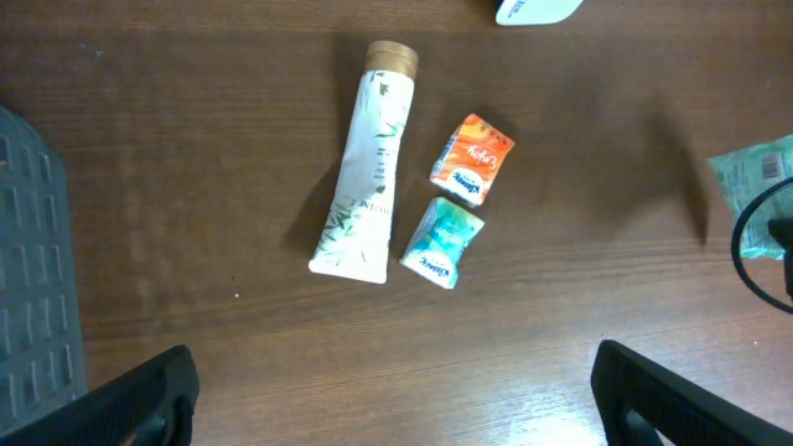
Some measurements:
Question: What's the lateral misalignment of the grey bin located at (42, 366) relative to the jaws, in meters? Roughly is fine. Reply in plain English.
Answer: Relative to the jaws, the side-to-side position of the grey bin located at (42, 366) is 0.23 meters to the left.

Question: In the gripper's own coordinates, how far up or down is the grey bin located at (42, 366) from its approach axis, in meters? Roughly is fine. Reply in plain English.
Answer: The gripper's vertical error to the grey bin located at (42, 366), expressed in its own frame, is 0.13 meters down.

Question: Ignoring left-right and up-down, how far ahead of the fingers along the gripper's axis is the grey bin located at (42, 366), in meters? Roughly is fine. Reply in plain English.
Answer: Measured along the approach axis, the fingertips are short of the grey bin located at (42, 366) by 0.12 meters.

